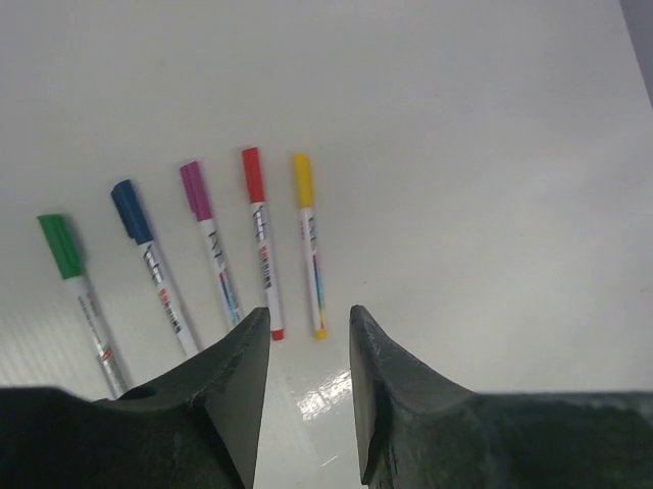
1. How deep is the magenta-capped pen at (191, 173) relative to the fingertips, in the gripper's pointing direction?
13.6 centimeters
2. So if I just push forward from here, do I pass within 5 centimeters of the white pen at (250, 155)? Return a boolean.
false
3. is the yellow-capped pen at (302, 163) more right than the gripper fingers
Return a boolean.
false
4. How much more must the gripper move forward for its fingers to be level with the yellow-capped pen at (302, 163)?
16.8 centimeters
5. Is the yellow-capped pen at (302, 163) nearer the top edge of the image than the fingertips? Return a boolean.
true
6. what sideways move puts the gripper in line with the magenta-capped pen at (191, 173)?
left by 8.6 centimeters
